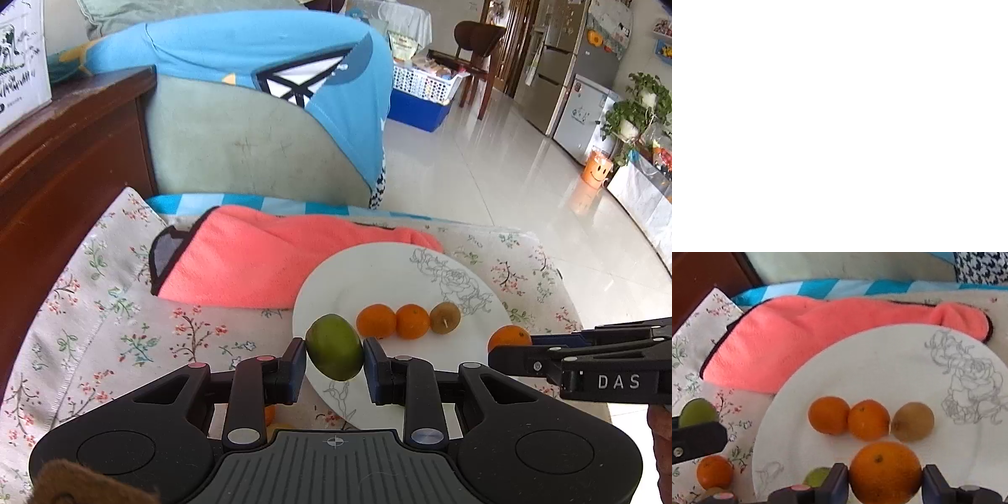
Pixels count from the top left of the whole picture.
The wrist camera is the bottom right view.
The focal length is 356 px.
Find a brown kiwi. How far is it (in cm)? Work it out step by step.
Pixel: (913, 421)
Endpoints: (891, 422), (934, 422)
Size in the image = 934 - 891 = 43 px
Actual size: about 2.8 cm
Distance = focal length * actual size / size in the image = 356 * 2.8 / 43 = 23.2 cm
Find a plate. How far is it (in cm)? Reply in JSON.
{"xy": [898, 359], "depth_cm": 29.7}
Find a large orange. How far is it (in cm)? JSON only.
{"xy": [886, 475], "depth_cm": 13.5}
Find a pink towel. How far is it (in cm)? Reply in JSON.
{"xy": [812, 336], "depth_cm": 33.7}
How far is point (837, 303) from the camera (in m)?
0.35
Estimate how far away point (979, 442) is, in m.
0.23
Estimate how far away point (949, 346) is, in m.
0.28
